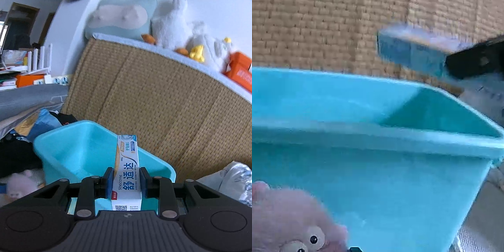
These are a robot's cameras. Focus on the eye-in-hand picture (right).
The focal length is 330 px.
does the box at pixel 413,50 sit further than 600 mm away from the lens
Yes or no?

No.

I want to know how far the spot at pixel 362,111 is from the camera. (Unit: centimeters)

38.9

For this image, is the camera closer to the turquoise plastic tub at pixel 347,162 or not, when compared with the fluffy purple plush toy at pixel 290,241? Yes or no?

No.

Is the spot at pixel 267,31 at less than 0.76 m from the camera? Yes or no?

Yes.

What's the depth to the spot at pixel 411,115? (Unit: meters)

0.407

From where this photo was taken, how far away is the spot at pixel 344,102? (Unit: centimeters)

38.0

